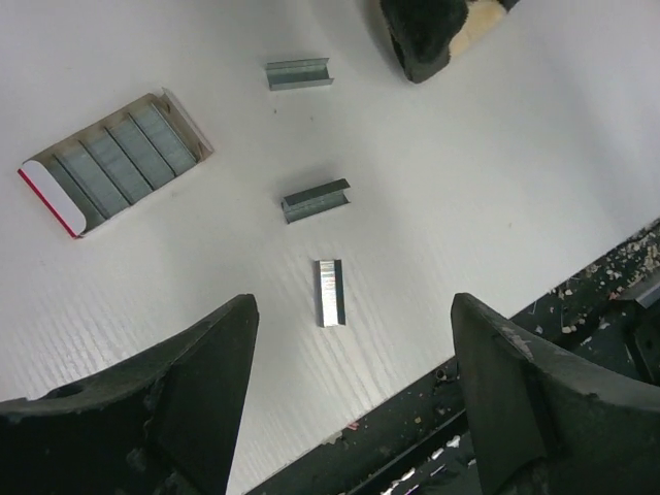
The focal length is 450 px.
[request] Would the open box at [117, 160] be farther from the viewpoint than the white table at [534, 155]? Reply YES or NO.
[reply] NO
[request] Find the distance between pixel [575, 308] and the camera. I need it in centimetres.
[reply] about 30.8 cm
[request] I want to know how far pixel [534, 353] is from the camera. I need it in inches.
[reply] about 3.6 in
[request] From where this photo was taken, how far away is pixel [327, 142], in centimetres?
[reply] about 25.5 cm
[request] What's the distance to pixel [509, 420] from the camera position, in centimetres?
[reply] about 9.1 cm
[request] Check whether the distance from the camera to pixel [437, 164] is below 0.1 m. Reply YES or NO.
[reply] NO
